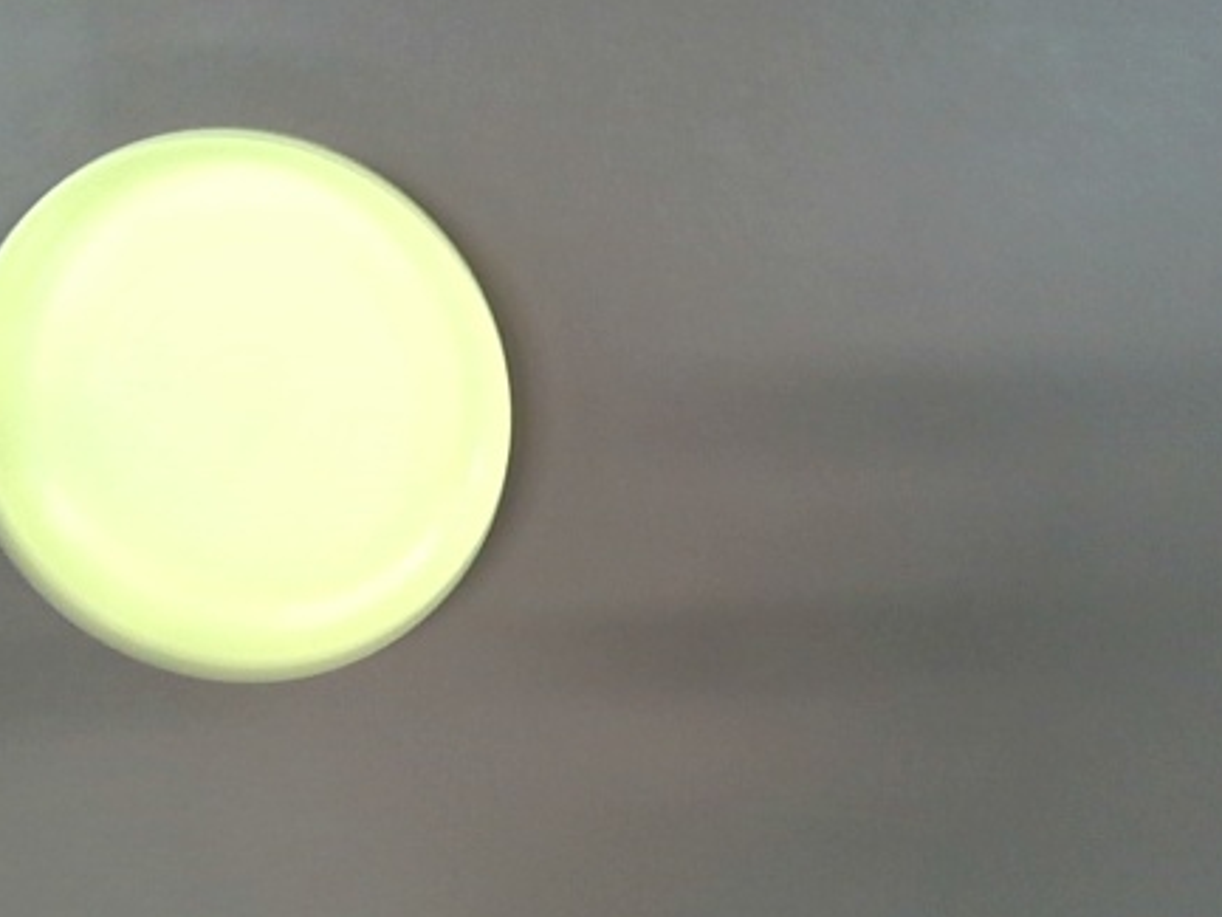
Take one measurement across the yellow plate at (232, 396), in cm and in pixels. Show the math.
True size ≈ 19.2 cm
Opposite edges: (234, 131), (234, 678)
Size in the image = 678 - 131 = 547 px
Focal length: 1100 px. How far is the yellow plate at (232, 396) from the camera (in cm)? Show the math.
Distance from the camera = focal length * true size / size in the image = 1100 * 19.2 / 547 = 38.6 cm
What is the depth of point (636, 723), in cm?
43.0
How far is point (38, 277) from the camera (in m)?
0.361
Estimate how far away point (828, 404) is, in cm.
39.3
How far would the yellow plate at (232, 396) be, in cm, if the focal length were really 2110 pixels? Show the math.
Distance from the camera = focal length * true size / size in the image = 2110 * 19.2 / 547 = 74.1 cm
